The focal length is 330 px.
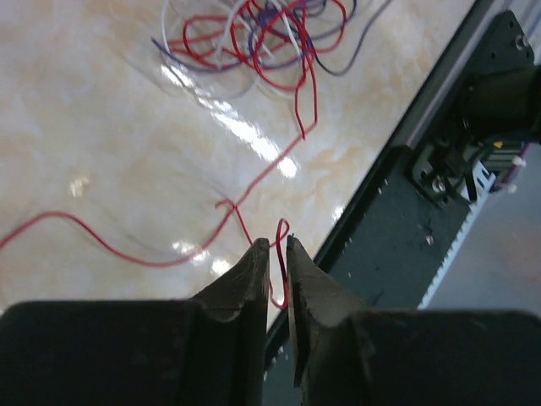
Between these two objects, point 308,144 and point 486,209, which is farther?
point 486,209

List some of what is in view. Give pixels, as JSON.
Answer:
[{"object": "long thin red cable", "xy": [121, 254]}]

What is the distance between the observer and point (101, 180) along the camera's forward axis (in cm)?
19.1

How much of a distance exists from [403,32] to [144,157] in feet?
0.765

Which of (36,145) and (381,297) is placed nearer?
(36,145)

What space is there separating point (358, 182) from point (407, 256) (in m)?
0.090

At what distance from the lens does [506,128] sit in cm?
27.3

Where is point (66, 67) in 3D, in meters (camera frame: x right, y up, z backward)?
(-0.112, 0.073, -0.176)

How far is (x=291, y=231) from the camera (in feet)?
0.832

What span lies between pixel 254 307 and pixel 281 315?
0.195 m

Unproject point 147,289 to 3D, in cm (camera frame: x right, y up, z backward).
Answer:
(-8.2, -5.5, -21.1)

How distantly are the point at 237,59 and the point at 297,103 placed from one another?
52mm

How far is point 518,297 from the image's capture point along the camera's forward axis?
1.341 ft

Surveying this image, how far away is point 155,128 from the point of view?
0.200m

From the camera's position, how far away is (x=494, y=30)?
1.031 feet

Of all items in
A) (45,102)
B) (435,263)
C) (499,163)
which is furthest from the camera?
(499,163)

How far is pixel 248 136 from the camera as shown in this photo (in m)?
0.227

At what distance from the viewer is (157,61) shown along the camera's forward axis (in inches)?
7.69
